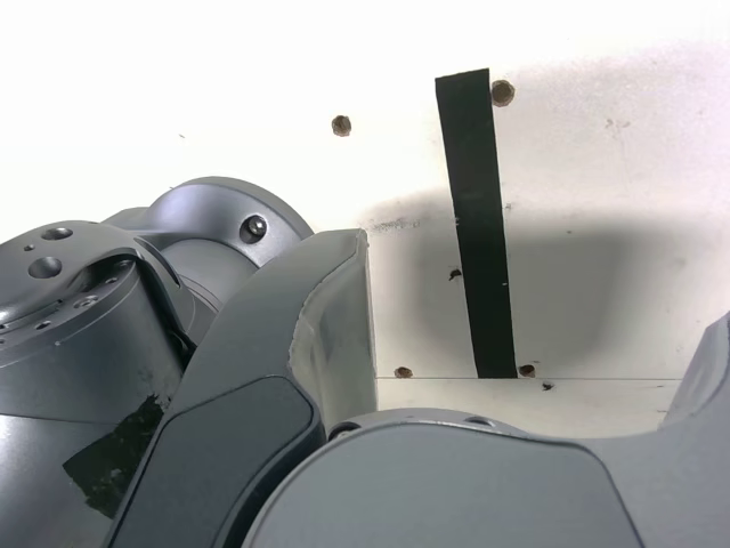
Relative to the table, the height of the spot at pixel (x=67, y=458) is 127 mm.
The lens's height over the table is 184 mm.
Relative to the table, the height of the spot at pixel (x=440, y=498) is 151 mm.
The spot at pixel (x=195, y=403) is 140 mm above the table.
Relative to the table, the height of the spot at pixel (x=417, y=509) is 153 mm.
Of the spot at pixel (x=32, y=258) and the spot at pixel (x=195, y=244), the spot at pixel (x=195, y=244) is lower.
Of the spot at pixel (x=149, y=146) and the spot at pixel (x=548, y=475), the spot at pixel (x=149, y=146) is lower.
